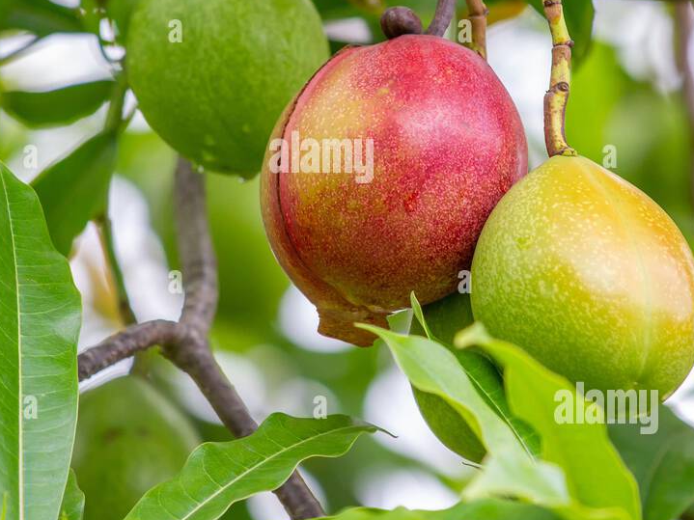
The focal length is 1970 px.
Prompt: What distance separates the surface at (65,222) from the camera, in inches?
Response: 30.3 inches

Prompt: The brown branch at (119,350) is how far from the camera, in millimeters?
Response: 603 millimeters

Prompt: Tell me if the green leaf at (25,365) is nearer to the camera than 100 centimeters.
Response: yes

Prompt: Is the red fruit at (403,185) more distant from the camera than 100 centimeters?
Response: no

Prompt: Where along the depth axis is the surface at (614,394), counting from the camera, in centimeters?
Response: 51.7 centimeters

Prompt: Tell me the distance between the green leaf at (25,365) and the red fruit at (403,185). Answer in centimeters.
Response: 11.9 centimeters

